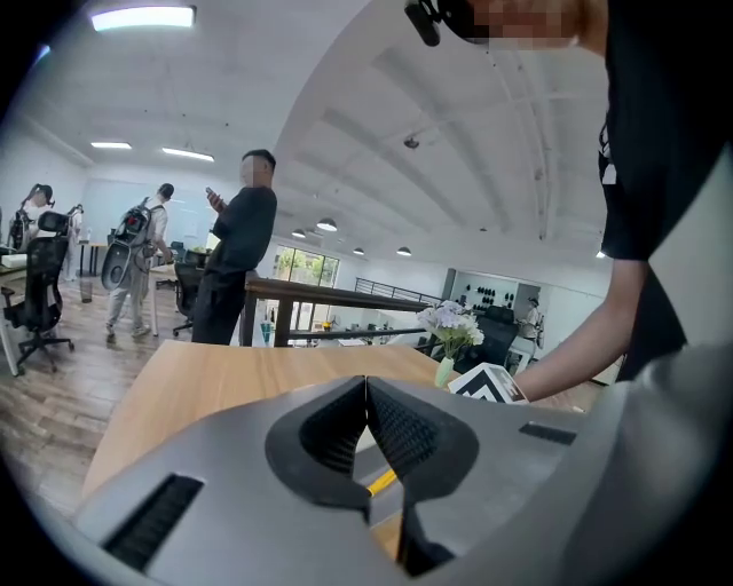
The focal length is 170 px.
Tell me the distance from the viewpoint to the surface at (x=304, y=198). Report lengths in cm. 504 cm, roughly.
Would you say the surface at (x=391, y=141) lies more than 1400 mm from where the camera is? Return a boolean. true
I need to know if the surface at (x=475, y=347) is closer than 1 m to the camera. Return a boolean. false
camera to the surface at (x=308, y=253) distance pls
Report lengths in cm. That's 628 cm.
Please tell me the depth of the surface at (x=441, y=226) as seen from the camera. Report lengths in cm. Looks like 534 cm.
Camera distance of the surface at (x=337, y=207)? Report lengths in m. Maybe 5.40 m.
